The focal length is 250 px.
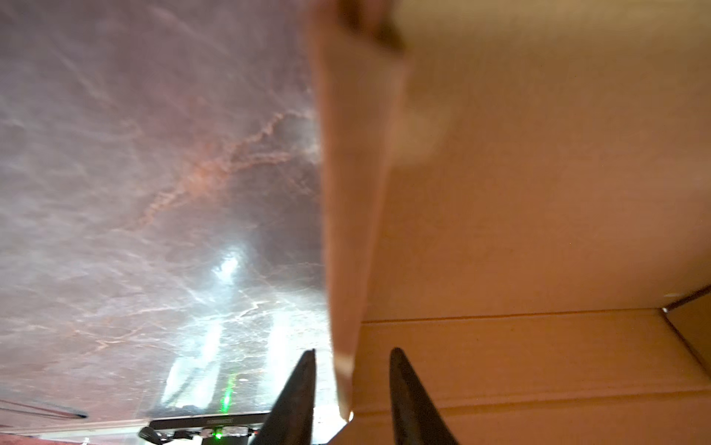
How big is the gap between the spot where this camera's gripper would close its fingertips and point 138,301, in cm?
10.3

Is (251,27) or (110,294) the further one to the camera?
(110,294)

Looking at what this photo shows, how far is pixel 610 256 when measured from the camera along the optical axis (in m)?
0.110

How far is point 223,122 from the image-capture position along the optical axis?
0.197 feet

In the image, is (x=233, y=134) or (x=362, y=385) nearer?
(x=233, y=134)

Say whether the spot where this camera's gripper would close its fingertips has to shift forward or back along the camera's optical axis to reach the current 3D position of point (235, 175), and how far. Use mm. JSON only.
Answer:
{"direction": "back", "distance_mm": 23}

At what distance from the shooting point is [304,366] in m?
0.083

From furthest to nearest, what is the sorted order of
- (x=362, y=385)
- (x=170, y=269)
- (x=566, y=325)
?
(x=566, y=325), (x=362, y=385), (x=170, y=269)

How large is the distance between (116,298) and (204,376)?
12.9 centimetres

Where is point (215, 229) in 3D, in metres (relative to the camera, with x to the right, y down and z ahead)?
(-0.047, 0.003, 0.086)

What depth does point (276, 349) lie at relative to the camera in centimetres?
17.1

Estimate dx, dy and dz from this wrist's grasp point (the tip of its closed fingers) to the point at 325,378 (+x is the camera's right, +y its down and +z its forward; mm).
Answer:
(-24, 84, 135)

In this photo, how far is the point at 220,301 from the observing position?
0.121 metres

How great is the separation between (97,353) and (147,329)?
0.058 meters

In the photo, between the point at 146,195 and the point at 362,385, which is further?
the point at 362,385

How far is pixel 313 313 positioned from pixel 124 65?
0.117m

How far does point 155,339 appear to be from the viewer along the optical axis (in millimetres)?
149

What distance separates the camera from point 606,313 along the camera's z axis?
5.88 inches

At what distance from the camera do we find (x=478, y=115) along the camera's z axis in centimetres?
6.2

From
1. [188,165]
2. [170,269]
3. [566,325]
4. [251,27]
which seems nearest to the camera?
[251,27]

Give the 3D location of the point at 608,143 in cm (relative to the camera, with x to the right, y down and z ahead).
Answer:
(7.1, -2.0, 6.9)

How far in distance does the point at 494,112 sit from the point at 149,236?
0.367ft

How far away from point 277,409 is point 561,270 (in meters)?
0.128

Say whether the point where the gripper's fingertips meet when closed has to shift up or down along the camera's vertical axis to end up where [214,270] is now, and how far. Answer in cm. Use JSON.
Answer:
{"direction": "up", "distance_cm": 3.2}

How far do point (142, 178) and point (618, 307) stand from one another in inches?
9.38

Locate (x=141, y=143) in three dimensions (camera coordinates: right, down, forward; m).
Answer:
(-0.053, -0.018, 0.063)

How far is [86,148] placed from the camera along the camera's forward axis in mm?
63
